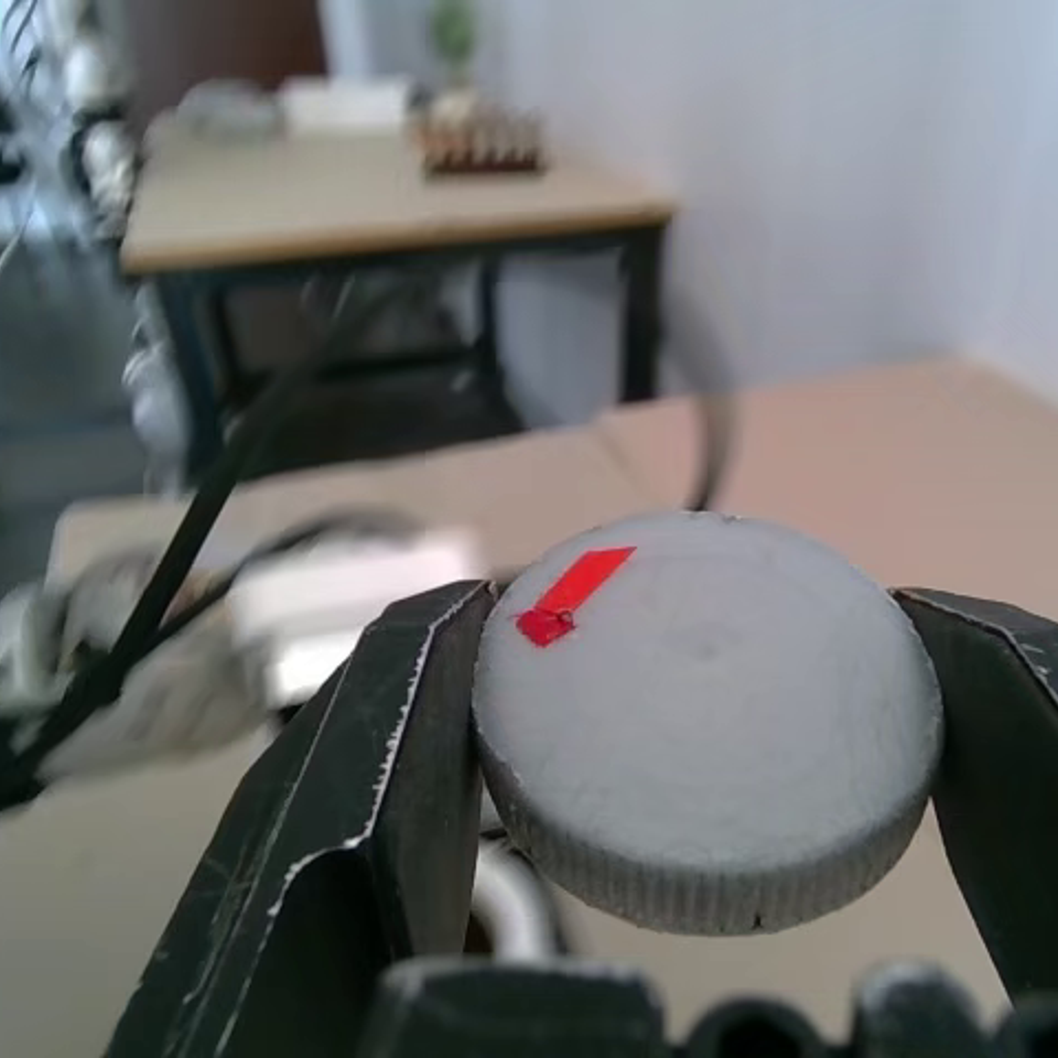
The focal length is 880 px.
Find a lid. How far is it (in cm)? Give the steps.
Location: (702, 715)
Endpoints: (477, 724), (942, 724)
Apparent size = 942 - 477 = 465 px
True size ≈ 4.5 cm
Distance from the camera = focal length · true size / apparent size = 880 · 4.5 / 465 = 8.5 cm
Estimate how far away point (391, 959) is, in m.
0.065
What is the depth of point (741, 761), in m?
0.080
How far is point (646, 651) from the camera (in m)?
0.091
